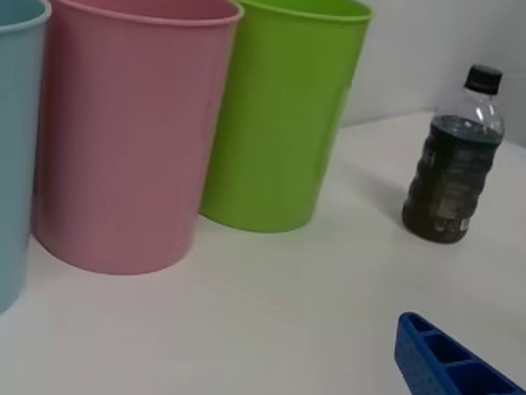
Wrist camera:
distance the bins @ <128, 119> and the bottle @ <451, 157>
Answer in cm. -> About 34.0 cm apart.
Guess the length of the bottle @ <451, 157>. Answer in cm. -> close to 18.4 cm
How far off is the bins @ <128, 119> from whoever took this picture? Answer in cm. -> Close to 45.8 cm.
